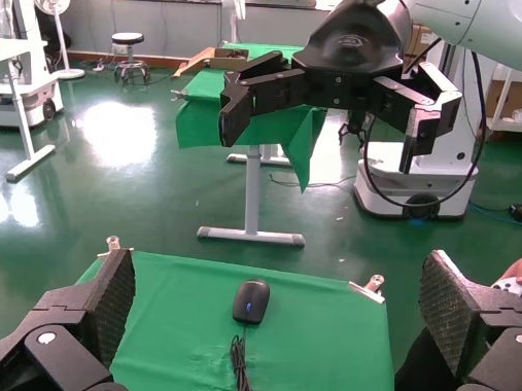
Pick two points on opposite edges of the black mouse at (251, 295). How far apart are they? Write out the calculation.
True size: about 9.1 cm
Edges: (246, 325), (255, 279)
Apparent size = sqrt((255 - 246)^2 + (325 - 279)^2) = 47 px
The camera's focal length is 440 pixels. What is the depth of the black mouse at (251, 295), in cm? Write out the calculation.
Depth = focal length * true size / apparent size = 440 * 9.1 / 47 = 85.2 cm
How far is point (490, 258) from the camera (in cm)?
200.2
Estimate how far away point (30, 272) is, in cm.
187.5
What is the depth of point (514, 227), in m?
2.173
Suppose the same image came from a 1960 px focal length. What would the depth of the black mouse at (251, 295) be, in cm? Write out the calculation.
Depth = focal length * true size / apparent size = 1960 * 9.1 / 47 = 379.5 cm
